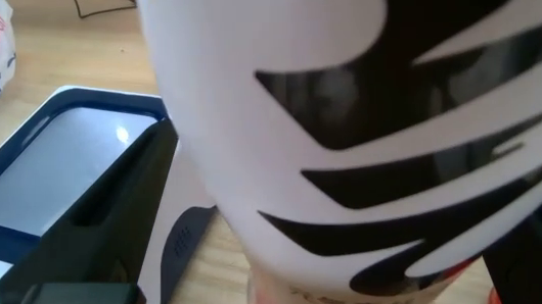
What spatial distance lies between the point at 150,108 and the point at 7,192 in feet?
0.226

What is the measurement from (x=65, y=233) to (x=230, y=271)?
11.4 cm

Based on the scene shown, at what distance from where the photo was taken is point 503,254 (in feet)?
0.270

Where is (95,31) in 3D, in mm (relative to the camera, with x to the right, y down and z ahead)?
(-218, -151, 419)

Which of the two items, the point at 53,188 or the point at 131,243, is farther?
the point at 53,188

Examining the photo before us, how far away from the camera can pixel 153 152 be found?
9.7 cm

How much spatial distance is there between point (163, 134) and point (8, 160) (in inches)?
4.05

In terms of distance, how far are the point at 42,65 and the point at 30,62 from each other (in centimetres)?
2.0

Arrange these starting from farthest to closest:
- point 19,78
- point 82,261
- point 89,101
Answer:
1. point 19,78
2. point 89,101
3. point 82,261

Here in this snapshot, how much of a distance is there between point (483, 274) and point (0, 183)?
229 millimetres

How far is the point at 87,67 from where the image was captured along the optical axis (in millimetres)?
353

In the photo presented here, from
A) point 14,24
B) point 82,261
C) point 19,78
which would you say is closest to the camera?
point 82,261

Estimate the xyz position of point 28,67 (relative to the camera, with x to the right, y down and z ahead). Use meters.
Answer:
(-0.259, -0.091, 0.363)

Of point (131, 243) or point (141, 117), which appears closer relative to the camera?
point (131, 243)

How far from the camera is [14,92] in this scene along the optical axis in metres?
0.329

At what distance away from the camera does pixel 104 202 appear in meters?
0.082

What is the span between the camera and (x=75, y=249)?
0.069 m

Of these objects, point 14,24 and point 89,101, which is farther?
point 14,24

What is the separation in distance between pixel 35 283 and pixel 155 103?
0.392 feet

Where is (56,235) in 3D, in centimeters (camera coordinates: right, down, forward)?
(-4.5, 1.7, 7.2)

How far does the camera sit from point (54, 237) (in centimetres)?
7.2

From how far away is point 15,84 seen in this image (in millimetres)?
340

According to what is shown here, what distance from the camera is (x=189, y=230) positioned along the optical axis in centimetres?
16.8
